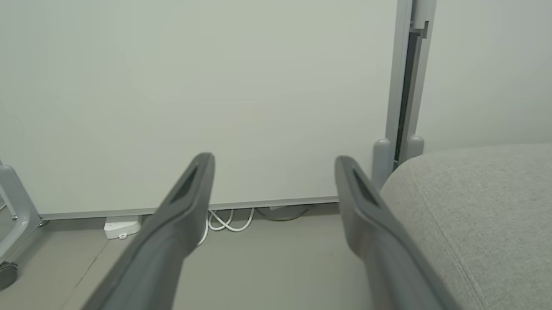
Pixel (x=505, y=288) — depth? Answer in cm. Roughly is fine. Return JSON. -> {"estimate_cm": 25}
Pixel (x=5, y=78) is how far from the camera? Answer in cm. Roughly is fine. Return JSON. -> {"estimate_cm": 64}
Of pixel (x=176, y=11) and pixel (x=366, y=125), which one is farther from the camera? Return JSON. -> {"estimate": "pixel (x=366, y=125)"}
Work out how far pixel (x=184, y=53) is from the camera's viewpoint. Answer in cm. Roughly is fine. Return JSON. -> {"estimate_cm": 62}
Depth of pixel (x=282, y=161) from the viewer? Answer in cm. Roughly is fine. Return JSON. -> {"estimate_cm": 75}
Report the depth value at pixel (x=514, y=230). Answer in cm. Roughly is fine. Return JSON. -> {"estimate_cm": 29}
